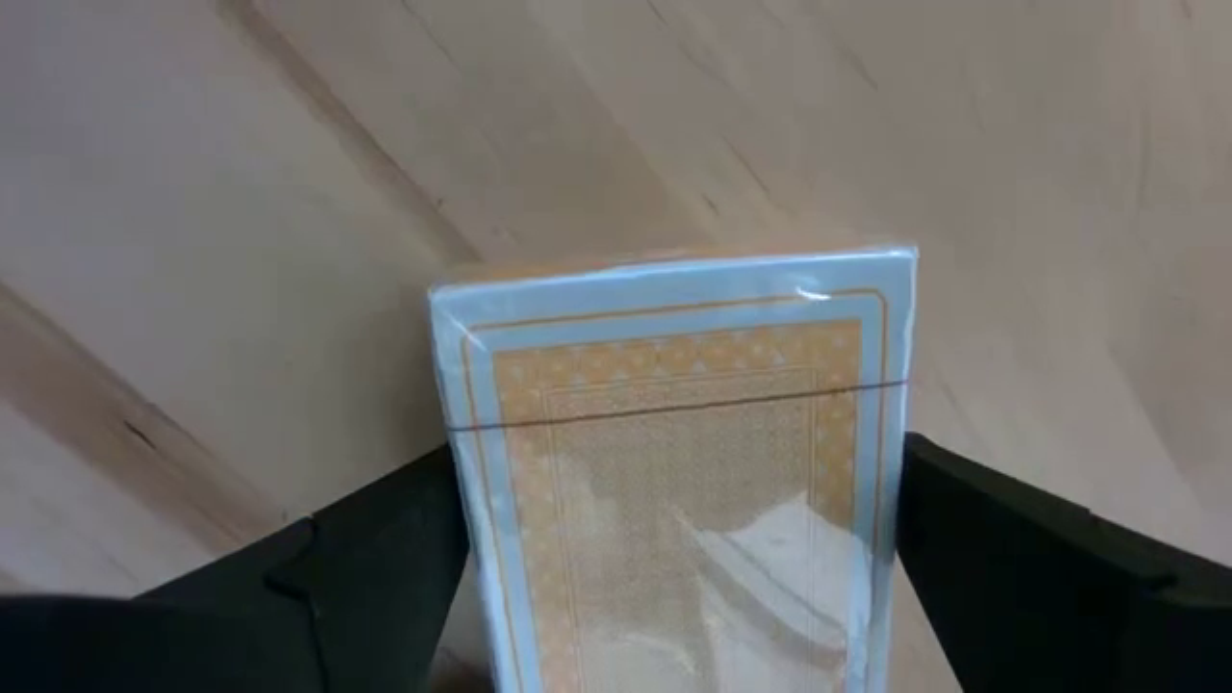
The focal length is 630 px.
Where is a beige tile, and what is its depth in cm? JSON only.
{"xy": [672, 434], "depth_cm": 8.6}
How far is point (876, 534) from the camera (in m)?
0.093
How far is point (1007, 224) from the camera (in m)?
0.100
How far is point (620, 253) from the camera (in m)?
0.098
